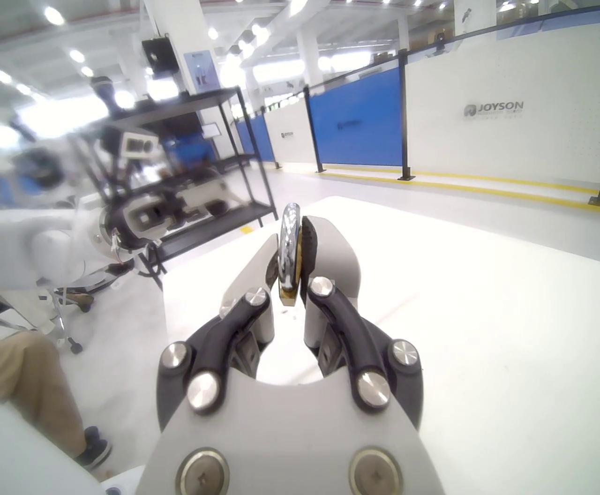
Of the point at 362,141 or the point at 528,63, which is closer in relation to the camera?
the point at 528,63

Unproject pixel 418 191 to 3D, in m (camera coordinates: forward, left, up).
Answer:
(2.069, -1.126, 0.451)

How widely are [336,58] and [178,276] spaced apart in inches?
215.00

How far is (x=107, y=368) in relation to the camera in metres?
1.299

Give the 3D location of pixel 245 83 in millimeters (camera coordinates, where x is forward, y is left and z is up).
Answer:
(4589, 1088, 3263)

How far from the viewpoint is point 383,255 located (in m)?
0.450

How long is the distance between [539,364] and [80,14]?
14.861ft

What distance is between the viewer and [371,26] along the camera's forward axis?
13.623 ft

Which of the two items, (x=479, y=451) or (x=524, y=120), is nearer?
(x=479, y=451)

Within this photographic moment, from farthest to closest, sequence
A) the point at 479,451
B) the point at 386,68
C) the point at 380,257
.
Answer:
the point at 386,68, the point at 380,257, the point at 479,451

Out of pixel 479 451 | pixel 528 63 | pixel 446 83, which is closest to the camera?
pixel 479 451

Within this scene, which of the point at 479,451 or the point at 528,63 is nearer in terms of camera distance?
the point at 479,451

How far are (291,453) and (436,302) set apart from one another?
0.346 meters

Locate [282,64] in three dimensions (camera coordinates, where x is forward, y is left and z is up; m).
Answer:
(4.563, 0.315, 3.641)

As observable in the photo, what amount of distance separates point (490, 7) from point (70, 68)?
6.295 meters

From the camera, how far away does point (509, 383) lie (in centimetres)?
21.6

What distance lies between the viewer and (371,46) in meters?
4.334

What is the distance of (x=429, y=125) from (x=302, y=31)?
365.3cm

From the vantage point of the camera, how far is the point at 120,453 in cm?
87.6

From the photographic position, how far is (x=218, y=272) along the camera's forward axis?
1.777ft

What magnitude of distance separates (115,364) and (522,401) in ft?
6.011

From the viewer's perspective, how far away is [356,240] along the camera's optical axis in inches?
20.44

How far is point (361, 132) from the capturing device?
265.9 cm
